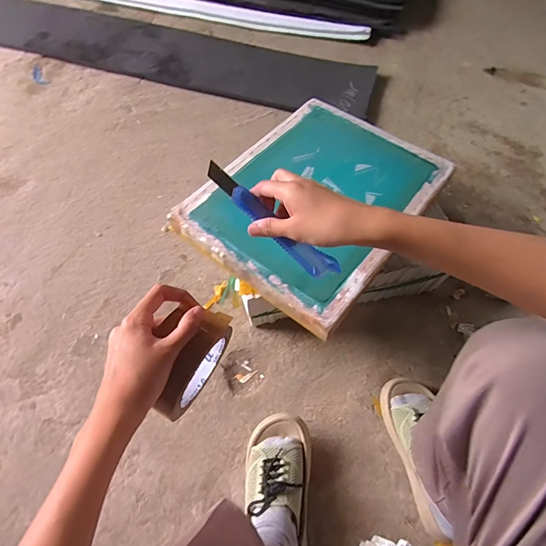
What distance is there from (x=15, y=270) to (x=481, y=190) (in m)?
1.11

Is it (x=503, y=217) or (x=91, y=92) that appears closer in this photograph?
(x=503, y=217)

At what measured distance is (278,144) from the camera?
73.1cm

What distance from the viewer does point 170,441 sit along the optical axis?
2.062 ft

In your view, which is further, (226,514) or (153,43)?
(153,43)

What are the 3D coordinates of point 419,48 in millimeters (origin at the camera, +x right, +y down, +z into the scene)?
(485, -745, 1205)

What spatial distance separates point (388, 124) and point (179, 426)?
96.7 centimetres

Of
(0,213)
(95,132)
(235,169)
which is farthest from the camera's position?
(95,132)

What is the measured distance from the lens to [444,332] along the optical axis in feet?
2.44

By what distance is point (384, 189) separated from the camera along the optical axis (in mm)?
680

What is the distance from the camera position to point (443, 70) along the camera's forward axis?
46.74 inches

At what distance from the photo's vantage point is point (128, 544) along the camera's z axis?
563mm

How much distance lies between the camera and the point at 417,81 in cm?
121.6

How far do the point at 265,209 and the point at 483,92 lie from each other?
1116mm

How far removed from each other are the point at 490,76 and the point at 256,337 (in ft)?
3.69

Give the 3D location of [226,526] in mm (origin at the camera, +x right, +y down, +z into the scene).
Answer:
(-53, 292, 419)

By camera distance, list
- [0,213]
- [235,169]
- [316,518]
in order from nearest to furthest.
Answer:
[316,518], [235,169], [0,213]

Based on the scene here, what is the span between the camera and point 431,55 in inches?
47.77

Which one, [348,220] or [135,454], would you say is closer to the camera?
[348,220]

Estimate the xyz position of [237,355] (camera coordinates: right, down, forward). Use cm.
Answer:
(-7.0, 16.3, 71.6)

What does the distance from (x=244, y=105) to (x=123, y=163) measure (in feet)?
1.26

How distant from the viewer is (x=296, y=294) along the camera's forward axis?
0.58 meters

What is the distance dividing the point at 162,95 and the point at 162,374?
101.5 centimetres
